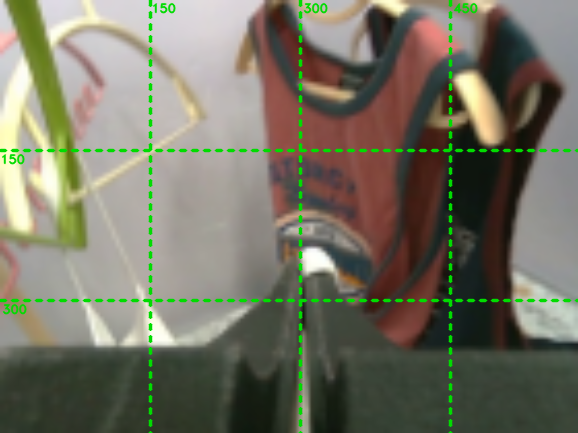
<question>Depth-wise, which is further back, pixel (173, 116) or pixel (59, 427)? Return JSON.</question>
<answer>{"value": "pixel (173, 116)"}</answer>
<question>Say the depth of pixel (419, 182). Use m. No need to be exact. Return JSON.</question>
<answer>{"value_m": 0.45}</answer>
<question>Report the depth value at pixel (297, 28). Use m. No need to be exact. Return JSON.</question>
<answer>{"value_m": 0.53}</answer>
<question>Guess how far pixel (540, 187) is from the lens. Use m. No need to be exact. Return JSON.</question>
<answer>{"value_m": 0.73}</answer>
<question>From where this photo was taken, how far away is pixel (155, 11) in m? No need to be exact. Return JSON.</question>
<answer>{"value_m": 0.65}</answer>
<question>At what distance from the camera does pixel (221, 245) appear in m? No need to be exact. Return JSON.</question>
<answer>{"value_m": 0.84}</answer>
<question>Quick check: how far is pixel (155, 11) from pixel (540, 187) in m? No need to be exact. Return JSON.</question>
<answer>{"value_m": 0.65}</answer>
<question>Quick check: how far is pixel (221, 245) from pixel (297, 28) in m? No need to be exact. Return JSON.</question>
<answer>{"value_m": 0.43}</answer>
